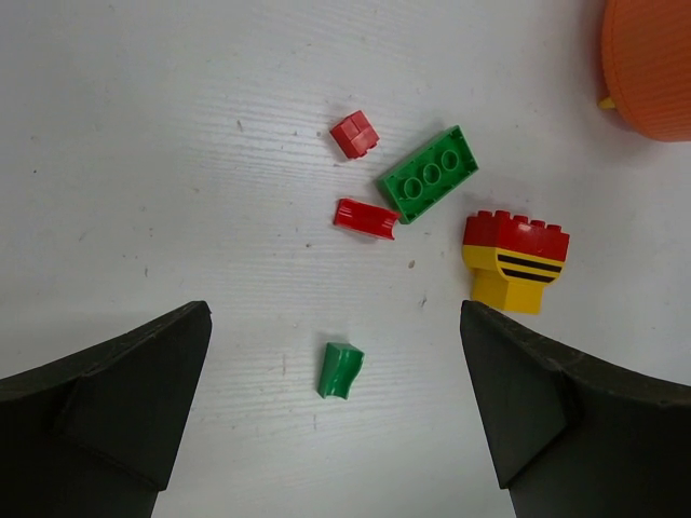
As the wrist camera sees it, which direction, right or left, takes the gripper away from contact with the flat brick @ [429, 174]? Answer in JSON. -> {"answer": "left"}
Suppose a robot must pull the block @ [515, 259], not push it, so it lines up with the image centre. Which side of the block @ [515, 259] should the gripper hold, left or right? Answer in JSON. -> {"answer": "left"}
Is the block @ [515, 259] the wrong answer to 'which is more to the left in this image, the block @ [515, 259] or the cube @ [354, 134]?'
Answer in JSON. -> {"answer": "yes"}
